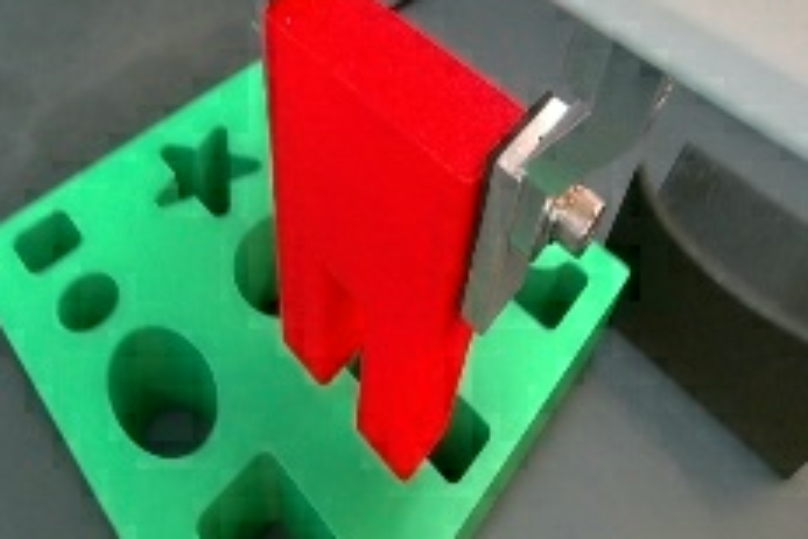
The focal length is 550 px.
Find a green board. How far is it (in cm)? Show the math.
Location: (138, 295)
Edges: (8, 224), (470, 529)
Apparent span = √((470 - 8)² + (529 - 224)²) = 554 px
Actual span ≈ 24.2 cm
Depth = focal length × actual span / apparent span = 550 × 24.2 / 554 = 24.0 cm
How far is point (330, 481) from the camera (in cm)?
21.0
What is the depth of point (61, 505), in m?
0.25
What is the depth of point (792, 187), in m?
0.38
